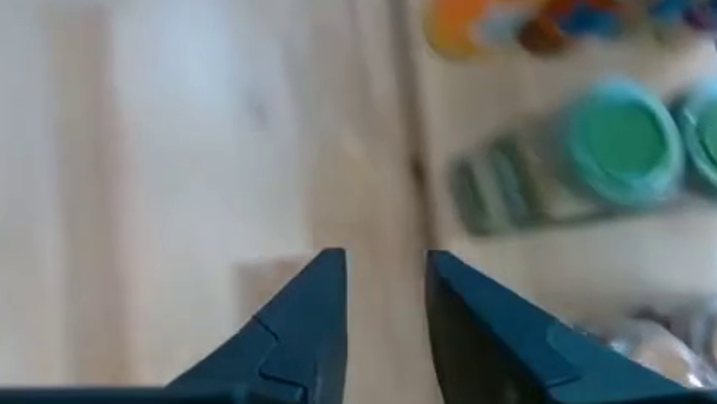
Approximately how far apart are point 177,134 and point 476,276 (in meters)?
0.250

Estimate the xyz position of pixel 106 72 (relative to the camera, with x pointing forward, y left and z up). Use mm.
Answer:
(302, 142, 73)

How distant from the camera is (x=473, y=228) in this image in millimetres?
279

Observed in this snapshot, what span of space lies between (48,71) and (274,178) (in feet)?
0.454

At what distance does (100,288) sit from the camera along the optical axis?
11.16 inches

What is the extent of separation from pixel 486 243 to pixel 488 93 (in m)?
0.082

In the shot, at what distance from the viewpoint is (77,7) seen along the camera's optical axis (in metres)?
0.304

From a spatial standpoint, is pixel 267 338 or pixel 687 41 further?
pixel 687 41

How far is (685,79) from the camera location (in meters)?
0.334

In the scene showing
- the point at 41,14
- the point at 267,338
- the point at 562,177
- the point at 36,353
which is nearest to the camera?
the point at 267,338

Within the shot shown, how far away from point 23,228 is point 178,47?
0.130m

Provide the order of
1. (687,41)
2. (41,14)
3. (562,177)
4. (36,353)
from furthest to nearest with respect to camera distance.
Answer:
1. (687,41)
2. (41,14)
3. (36,353)
4. (562,177)

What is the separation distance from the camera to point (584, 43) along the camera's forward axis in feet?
1.058

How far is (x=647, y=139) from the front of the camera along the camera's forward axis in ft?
0.648

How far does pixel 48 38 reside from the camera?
29.8 centimetres

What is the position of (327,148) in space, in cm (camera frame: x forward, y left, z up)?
(32.4, 1.8, 3.2)

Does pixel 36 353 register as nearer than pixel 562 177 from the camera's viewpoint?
No

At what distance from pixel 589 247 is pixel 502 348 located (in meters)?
0.255

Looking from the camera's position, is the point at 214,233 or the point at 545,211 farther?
the point at 214,233

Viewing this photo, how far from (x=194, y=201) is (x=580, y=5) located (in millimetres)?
221

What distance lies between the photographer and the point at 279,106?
1.055 feet

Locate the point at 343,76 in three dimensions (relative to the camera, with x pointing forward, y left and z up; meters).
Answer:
(0.333, 0.010, 0.077)

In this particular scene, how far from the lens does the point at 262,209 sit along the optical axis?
0.310 metres
